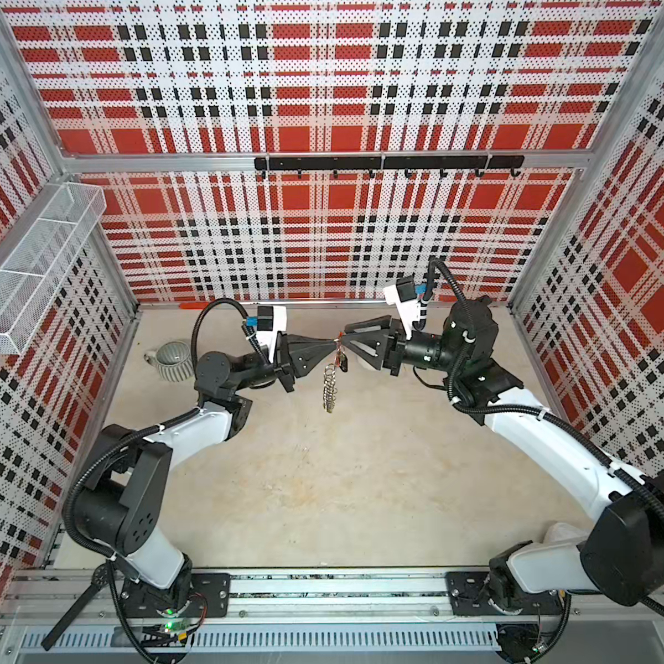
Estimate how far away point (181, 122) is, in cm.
87.5
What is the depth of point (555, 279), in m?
1.098
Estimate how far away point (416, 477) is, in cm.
89.8
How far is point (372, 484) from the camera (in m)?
0.892
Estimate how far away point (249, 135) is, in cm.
90.1
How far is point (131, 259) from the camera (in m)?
1.161
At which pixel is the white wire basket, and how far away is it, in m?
(78, 207), 0.912 m
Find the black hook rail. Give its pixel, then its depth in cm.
(335, 165), 91.0 cm
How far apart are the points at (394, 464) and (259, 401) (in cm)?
36.0
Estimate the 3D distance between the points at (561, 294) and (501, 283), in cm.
19.0
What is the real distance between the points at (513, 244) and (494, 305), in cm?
21.1
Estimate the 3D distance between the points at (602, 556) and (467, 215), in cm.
85.4
